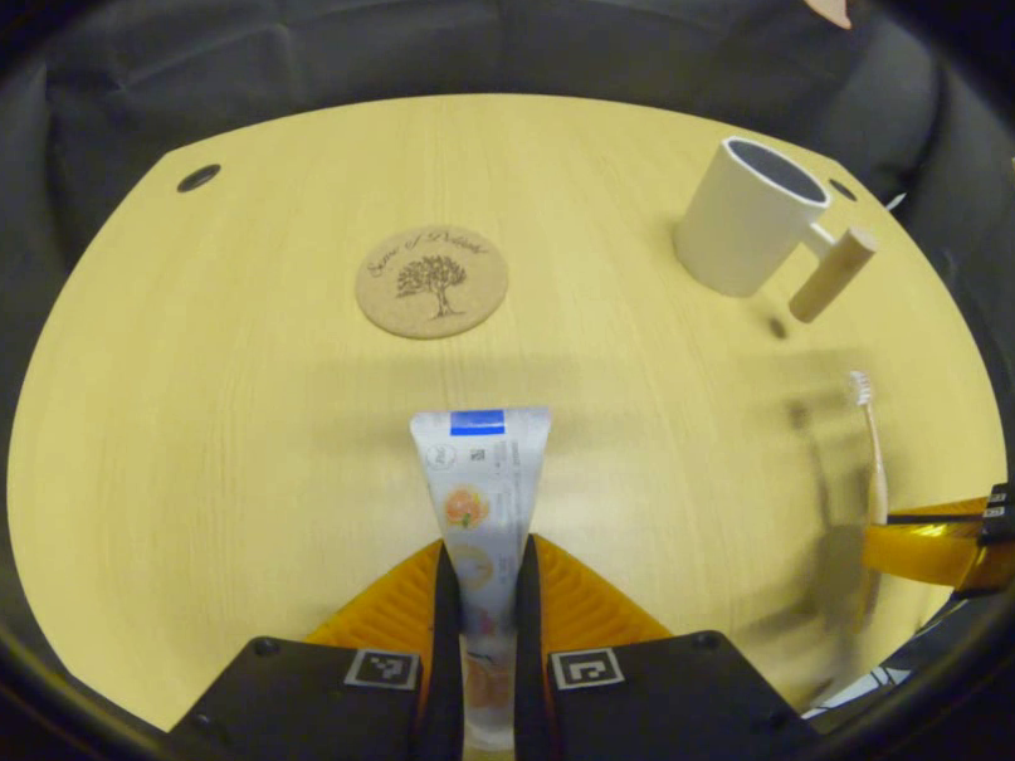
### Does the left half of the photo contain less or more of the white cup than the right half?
less

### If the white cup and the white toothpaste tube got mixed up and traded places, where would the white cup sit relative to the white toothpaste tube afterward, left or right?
left

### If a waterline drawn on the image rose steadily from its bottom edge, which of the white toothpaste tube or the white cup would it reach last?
the white cup

